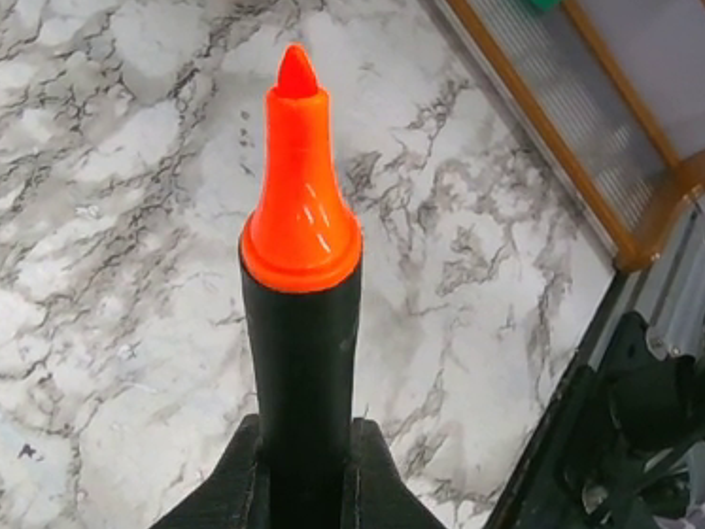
Question: What depth does the camera see the surface at [649, 29] at? No need to be exact.
Answer: The distance from the camera to the surface at [649, 29] is 0.70 m.

Question: closer one? the surface at [140, 63] / the surface at [573, 526]
Answer: Of the surface at [140, 63] and the surface at [573, 526], the one in front from the camera's view is the surface at [140, 63].

Question: Estimate the camera's range to the surface at [412, 184]. No need to be exact.
Answer: The camera is separated from the surface at [412, 184] by 0.51 m.

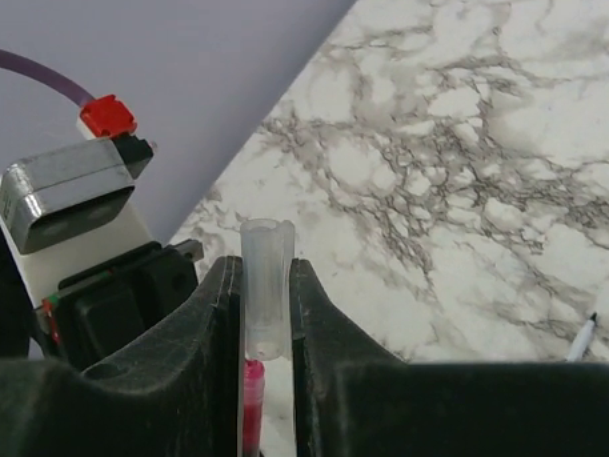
Question: What depth does the camera see the surface at [380, 217] at? No need to be exact.
Answer: The distance from the camera to the surface at [380, 217] is 0.51 m.

Question: closer one? the surface at [396, 339] / the surface at [363, 47]
Answer: Of the surface at [396, 339] and the surface at [363, 47], the one in front from the camera's view is the surface at [396, 339].

Question: Estimate the camera's range to the surface at [148, 180]. No need to be exact.
Answer: The camera is separated from the surface at [148, 180] by 0.71 m.

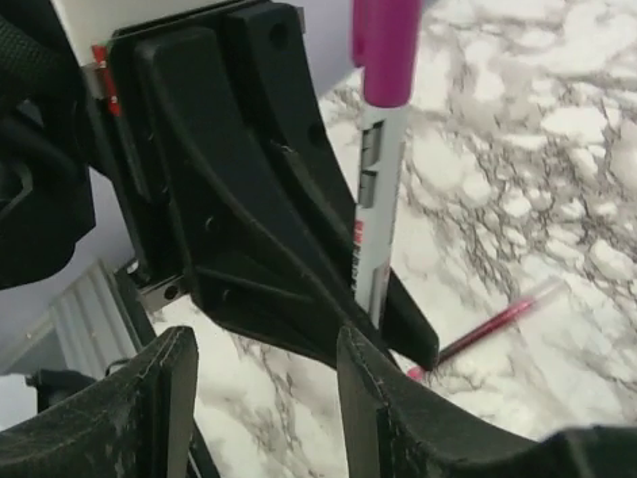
Question: What depth does the camera see the surface at [544, 54] at? No need to be exact.
Answer: The distance from the camera to the surface at [544, 54] is 0.56 m.

Question: closer one? the surface at [532, 164] / the surface at [286, 107]
Answer: Of the surface at [532, 164] and the surface at [286, 107], the one in front from the camera's view is the surface at [286, 107].

Question: Estimate the camera's range to the surface at [269, 57]. No need to be exact.
Answer: The camera is separated from the surface at [269, 57] by 0.16 m.

